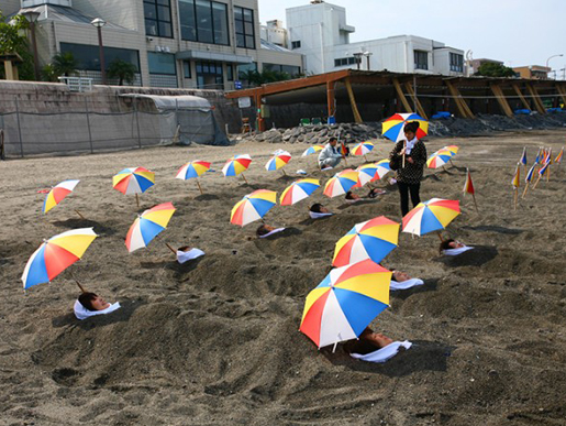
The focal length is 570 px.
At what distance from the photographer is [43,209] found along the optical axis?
432 inches

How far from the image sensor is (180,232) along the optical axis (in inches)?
399

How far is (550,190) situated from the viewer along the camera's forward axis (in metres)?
12.4

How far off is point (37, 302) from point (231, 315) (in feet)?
8.19

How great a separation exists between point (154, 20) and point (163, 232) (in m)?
41.2

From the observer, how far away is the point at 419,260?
801 centimetres

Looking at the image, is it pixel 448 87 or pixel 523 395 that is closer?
pixel 523 395

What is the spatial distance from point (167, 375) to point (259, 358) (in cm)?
84

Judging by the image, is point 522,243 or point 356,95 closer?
point 522,243

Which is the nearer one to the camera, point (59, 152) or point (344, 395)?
point (344, 395)

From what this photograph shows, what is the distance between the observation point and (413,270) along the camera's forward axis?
750 centimetres

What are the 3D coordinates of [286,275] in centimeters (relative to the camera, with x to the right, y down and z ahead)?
(4, 83, 746)

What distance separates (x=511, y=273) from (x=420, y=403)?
3601 millimetres

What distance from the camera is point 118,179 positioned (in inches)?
445

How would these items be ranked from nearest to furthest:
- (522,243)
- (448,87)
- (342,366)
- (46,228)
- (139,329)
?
(342,366) → (139,329) → (522,243) → (46,228) → (448,87)

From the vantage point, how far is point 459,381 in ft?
14.1

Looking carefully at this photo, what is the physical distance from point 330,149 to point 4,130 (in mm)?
14586

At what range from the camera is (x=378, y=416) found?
4.01 m

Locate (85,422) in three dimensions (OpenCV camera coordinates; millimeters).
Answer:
(-1460, 1542, 4176)

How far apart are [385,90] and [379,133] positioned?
9630mm

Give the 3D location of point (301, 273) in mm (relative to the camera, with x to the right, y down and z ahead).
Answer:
(247, 799, 7457)

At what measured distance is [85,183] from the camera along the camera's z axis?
47.4 feet

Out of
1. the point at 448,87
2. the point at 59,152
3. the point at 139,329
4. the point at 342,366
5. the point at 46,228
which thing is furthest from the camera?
the point at 448,87
